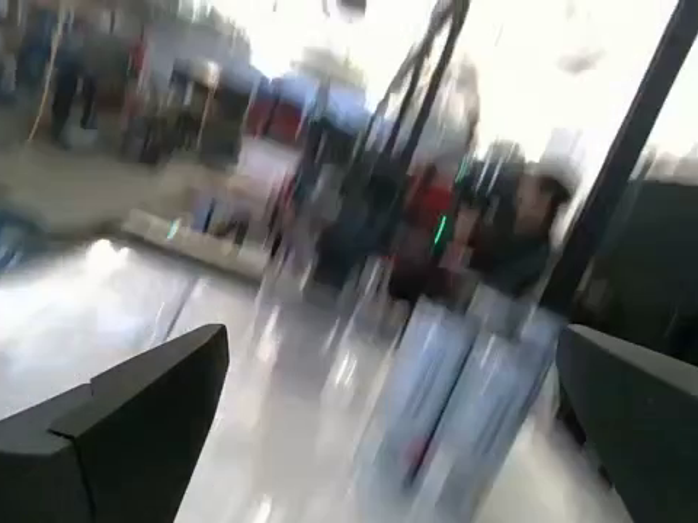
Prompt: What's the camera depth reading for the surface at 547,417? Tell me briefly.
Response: The surface at 547,417 lies at roughly 0.71 metres from the camera.

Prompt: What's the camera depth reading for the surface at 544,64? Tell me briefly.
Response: The surface at 544,64 lies at roughly 2.21 metres from the camera.

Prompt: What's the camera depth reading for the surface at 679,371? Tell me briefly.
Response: The surface at 679,371 lies at roughly 0.08 metres from the camera.

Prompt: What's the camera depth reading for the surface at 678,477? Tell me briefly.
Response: The surface at 678,477 lies at roughly 0.07 metres from the camera.

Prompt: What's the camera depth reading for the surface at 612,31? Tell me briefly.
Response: The surface at 612,31 lies at roughly 2.10 metres from the camera.

